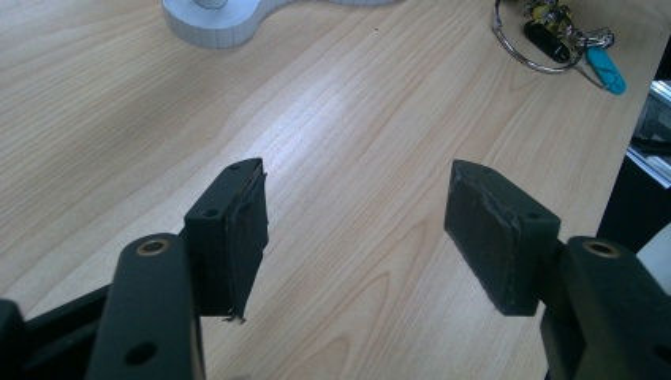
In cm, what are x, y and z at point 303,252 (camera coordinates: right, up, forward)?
(-1.6, -3.3, 17.8)

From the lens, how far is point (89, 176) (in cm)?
16.9

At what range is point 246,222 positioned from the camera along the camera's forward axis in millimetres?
89

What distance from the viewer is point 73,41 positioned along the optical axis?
19.6 centimetres

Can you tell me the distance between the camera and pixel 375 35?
0.826ft

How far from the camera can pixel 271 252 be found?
17.4 cm

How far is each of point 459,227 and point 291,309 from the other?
9.6 cm

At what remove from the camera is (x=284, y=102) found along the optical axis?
0.211 metres

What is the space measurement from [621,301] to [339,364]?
13.0 centimetres

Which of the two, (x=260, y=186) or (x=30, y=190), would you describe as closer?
(x=260, y=186)

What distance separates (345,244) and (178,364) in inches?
5.51

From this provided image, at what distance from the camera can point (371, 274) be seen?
18.1 centimetres

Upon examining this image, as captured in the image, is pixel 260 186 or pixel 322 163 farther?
pixel 322 163

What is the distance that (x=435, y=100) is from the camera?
0.240 m

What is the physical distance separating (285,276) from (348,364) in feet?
0.169

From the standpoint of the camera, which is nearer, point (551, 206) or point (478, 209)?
point (478, 209)

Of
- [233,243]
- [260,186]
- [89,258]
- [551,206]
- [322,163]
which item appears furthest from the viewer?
[551,206]

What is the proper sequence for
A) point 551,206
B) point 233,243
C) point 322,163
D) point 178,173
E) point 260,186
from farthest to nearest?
point 551,206 → point 322,163 → point 178,173 → point 260,186 → point 233,243

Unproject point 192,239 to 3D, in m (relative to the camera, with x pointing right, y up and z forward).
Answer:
(-0.031, -0.011, 0.076)

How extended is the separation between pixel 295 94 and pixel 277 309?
0.128 m

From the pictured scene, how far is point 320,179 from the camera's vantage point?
0.644 ft

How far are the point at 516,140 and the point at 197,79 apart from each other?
218 mm

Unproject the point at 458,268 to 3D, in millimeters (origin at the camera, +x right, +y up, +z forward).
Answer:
(71, -45, 194)
